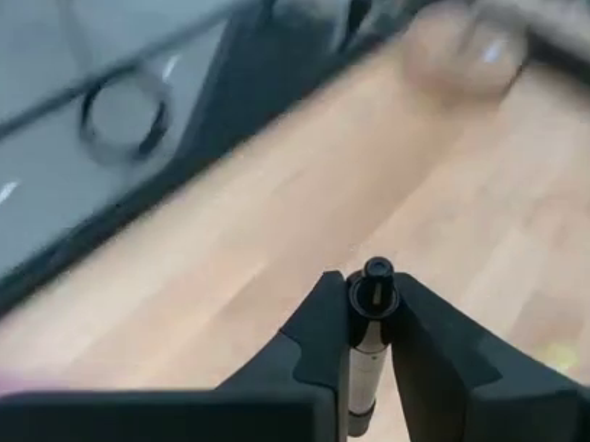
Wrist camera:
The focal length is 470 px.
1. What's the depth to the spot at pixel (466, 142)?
0.48 m
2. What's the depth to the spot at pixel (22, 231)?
1.39 m
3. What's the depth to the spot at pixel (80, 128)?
1.62 m
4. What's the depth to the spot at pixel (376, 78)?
0.53 m
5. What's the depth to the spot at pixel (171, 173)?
0.43 m
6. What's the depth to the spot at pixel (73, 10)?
1.99 m
